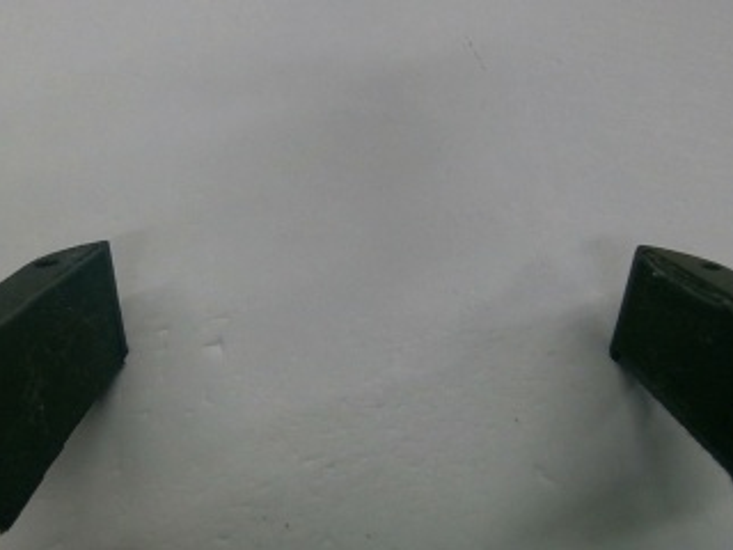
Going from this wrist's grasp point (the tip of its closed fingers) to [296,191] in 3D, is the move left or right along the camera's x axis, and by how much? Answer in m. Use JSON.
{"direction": "left", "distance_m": 0.019}

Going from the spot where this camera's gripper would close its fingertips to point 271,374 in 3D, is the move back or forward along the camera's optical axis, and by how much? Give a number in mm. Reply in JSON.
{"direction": "back", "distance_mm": 17}

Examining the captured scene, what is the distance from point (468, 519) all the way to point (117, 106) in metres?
0.117

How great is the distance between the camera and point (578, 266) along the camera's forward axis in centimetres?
10.7

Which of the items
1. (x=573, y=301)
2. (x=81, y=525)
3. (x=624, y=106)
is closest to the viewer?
(x=81, y=525)

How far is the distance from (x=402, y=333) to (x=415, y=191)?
33 mm

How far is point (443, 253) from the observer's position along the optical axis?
0.106 meters

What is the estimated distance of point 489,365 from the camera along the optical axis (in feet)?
0.323

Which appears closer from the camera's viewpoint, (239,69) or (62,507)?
(62,507)

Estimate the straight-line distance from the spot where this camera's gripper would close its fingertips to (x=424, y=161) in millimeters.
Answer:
30

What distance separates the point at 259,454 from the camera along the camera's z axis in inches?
3.53

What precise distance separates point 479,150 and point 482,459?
0.222 ft

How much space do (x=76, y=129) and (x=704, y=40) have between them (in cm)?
16.0

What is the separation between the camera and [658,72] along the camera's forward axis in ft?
0.425

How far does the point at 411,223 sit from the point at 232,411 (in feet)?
0.175

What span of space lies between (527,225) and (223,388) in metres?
0.072

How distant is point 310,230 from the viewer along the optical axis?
0.106 meters

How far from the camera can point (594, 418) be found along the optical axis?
0.096 metres

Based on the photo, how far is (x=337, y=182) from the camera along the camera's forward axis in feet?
0.365

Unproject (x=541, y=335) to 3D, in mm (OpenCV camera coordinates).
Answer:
(35, 12, 101)

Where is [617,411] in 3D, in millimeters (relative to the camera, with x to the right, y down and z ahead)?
(48, 26, 97)

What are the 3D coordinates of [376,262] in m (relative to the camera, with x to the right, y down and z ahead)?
(0.002, -0.003, 0.105)

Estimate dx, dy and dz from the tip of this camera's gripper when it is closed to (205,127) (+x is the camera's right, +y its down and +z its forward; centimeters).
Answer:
(-4.1, -3.7, 0.3)

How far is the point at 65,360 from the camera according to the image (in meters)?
0.068

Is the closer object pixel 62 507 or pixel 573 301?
pixel 62 507

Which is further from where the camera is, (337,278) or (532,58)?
(532,58)

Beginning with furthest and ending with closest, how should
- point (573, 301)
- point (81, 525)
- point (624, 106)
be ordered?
point (624, 106) → point (573, 301) → point (81, 525)
